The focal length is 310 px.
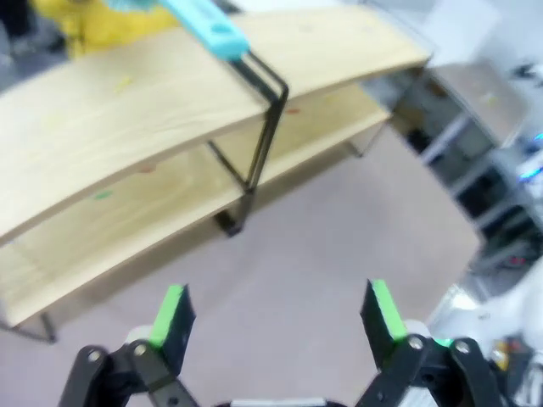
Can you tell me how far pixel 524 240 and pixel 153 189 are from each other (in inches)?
74.40

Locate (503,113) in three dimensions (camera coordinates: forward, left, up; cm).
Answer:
(143.2, -140.2, 58.0)

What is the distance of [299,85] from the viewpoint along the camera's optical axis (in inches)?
13.37

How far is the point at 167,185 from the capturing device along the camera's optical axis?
0.444 metres

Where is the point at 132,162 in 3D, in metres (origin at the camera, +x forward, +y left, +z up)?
(0.244, 0.120, 0.040)

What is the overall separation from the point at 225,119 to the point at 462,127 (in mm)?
1679

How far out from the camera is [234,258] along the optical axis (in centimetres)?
58.0

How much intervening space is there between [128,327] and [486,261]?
2.040 m

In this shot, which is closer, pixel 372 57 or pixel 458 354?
pixel 458 354

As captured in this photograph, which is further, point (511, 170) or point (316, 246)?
point (511, 170)

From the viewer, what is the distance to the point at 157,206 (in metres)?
0.423

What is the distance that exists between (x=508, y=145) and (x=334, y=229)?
135.0cm

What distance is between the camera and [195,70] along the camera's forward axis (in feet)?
1.043

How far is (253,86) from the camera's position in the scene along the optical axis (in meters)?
0.314

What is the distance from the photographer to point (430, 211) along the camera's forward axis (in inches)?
30.22

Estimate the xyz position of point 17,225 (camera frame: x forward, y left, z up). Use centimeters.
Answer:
(18.8, 20.7, -1.4)

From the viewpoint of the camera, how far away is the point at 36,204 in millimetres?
201

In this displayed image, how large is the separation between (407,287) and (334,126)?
39.3cm

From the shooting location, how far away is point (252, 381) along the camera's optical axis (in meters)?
0.477

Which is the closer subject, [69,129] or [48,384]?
[69,129]

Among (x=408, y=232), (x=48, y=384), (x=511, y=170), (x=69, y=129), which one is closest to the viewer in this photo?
(x=69, y=129)

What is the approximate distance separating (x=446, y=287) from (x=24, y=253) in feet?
2.841

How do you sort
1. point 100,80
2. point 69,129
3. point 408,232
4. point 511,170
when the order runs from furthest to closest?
point 511,170, point 408,232, point 100,80, point 69,129
